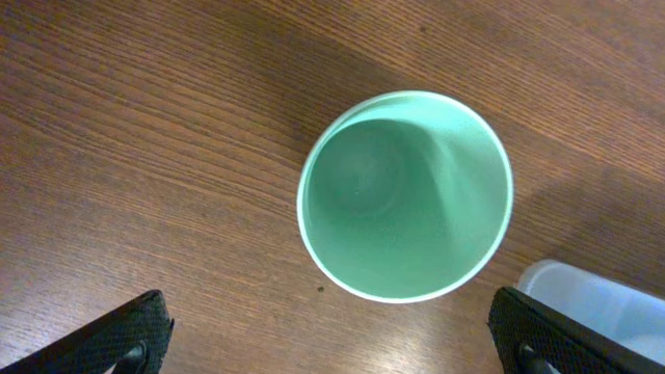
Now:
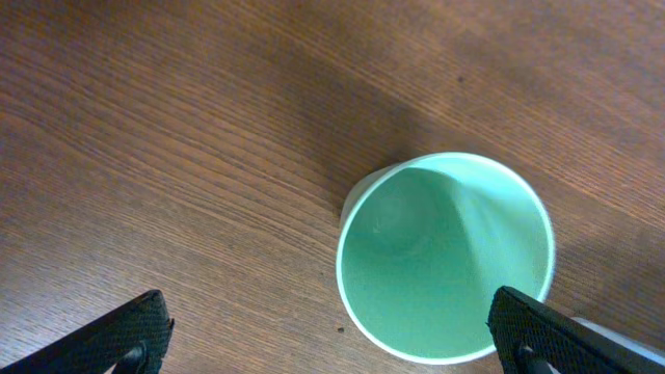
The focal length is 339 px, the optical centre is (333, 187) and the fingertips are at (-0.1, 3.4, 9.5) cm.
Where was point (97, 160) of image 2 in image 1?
[53, 136]
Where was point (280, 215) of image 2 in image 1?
[250, 180]
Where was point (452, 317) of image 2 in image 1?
[426, 259]
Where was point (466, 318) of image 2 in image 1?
[439, 261]
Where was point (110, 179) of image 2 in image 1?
[70, 154]
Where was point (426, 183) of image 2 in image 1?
[394, 137]
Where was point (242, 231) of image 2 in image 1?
[213, 198]
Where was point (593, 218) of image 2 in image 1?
[560, 162]
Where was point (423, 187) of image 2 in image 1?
[391, 142]
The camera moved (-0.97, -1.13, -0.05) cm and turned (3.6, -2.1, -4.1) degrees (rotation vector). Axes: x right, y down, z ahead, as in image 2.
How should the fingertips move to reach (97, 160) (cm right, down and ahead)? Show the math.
Match in image 1: (53, 136)
Lens distortion: small
Without the rotation = (53, 136) rotated by (-3.6, 2.1, 4.1) degrees = (79, 140)
Disparity in y = 140 − 160 = -20 px
Pixels from centre = 140 − 187 = -47 px
Depth = (focal length × move down − pixels from centre × move ahead) / disparity = (339 × (-1.13) − (-47) × (-0.05)) / (-20) = (-383.07 − 2.35) / (-20) = -385.42 / (-20) = 19.3 cm
Right of the camera ≈ -13.7 cm
Down from the camera ≈ -1.6 cm
From the fingertips = (right, down, depth) − fingertips = (-13.7, -1.6, 19.3) − (-0.1, 3.4, 9.5) = (-13.6, -5.0, 9.8) cm
Between the fingers? no
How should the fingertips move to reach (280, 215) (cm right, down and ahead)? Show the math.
Match in image 1: (250, 180)
Lens distortion: small
Without the rotation = (250, 180) rotated by (-3.6, 2.1, 4.1) degrees = (263, 196)
Disparity in y = 196 − 215 = -19 px
Pixels from centre = 196 − 187 = 9 px
Depth = (focal length × move down − pixels from centre × move ahead) / disparity = (339 × (-1.13) − 9 × (-0.05)) / (-19) = (-383.07 − (-0.45)) / (-19) = -382.62 / (-19) = 20.1 cm
Right of the camera = (x − centre x) × depth / focal length = (280 − 333) × 20.1 / 339 = -3.1 cm
Down from the camera = (y − centre y) × depth / focal length = (215 − 187) × 20.1 / 339 = 1.7 cm
From the fingertips = (right, down, depth) − fingertips = (-3.1, 1.7, 20.1) − (-0.1, 3.4, 9.5) = (-3.0, -1.7, 10.6) cm
Between the fingers? no
